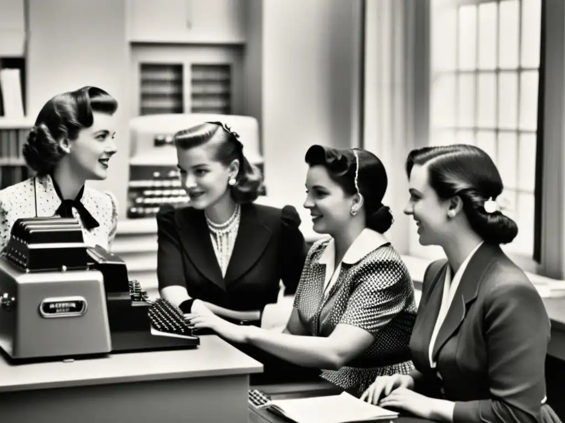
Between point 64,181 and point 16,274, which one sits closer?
point 16,274

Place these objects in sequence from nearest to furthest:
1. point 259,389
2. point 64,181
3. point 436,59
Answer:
point 259,389
point 64,181
point 436,59

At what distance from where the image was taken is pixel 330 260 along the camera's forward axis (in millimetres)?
2807

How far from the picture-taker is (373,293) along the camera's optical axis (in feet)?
8.55

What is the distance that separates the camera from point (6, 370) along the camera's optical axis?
6.72 feet

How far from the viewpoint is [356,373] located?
2.66 metres

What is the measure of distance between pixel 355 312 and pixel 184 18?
119 inches

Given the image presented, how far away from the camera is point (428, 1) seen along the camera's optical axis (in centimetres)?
453

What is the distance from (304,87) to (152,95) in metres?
0.89

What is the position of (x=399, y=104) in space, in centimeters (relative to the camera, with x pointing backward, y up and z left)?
(-473, 57, -63)

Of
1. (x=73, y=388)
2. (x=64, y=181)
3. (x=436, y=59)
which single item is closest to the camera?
(x=73, y=388)

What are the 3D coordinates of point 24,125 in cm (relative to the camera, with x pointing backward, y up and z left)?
(-467, 46, 137)

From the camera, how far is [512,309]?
2.12 metres

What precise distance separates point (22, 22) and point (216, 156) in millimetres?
2102

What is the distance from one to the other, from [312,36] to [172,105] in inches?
36.1

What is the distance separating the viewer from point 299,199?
17.0 feet

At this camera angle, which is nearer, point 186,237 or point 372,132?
point 186,237

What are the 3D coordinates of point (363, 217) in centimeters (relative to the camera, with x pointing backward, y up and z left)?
(-277, -2, -26)

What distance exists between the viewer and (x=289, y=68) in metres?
5.11

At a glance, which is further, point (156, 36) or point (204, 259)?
point (156, 36)

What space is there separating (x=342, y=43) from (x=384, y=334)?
2897 mm

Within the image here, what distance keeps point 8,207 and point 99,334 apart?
1102mm

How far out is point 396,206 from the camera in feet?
15.5
